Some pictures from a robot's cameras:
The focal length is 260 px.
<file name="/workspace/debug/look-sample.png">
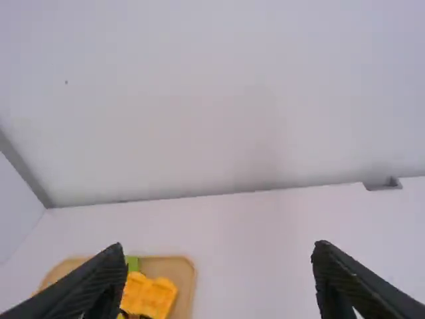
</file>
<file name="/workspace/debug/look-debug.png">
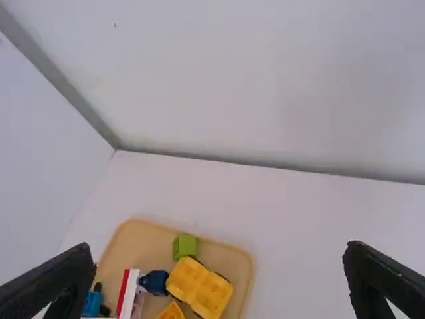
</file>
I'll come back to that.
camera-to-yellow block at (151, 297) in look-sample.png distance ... 37.2 cm
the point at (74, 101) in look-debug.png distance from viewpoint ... 53.4 cm
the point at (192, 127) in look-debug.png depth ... 50.2 cm
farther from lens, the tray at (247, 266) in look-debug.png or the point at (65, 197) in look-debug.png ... The point at (65, 197) in look-debug.png
